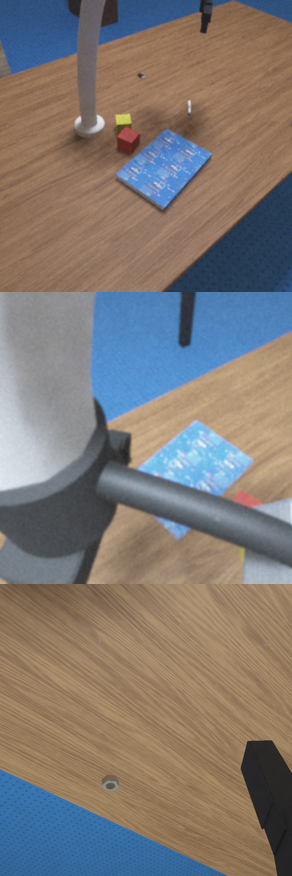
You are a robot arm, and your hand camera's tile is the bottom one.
the nut at column 110, row 783 distance from viewpoint - 59.2 centimetres
the surface at column 196, row 607 distance from lens - 40.3 centimetres
the surface at column 125, row 694 observed depth - 47.4 centimetres
est. distance the nut at column 110, row 783 to the surface at column 125, row 694 - 18.8 centimetres
farther target (the surface at column 176, row 868, the surface at column 138, row 708) - The surface at column 176, row 868
